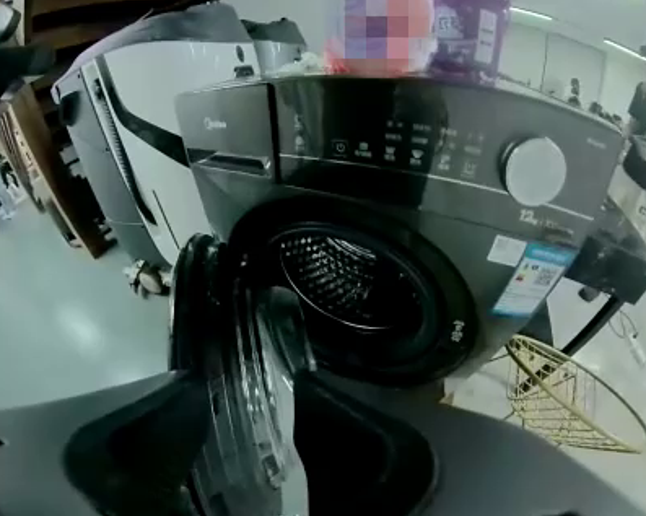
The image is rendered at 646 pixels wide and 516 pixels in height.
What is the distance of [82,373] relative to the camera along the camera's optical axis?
0.684m

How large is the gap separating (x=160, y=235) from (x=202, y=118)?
590 mm

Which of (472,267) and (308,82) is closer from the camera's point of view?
(308,82)

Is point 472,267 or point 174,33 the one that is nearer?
point 472,267

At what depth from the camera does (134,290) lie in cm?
96.3

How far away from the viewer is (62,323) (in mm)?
826

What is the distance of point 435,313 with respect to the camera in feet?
1.179

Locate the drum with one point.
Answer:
(358, 269)

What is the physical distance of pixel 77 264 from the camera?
3.701 feet

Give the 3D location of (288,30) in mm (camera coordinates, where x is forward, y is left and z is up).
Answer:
(978, 98, 1148)

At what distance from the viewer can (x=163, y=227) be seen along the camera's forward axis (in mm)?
704

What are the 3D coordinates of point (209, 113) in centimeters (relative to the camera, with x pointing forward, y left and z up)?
(29.7, 15.4, 21.3)

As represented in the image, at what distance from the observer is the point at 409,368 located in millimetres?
448

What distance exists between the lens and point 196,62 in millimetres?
454

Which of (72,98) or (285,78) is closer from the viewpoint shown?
(285,78)

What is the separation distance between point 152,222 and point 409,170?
797mm

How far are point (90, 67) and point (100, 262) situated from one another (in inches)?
49.97

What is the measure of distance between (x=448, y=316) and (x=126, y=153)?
2.834ft
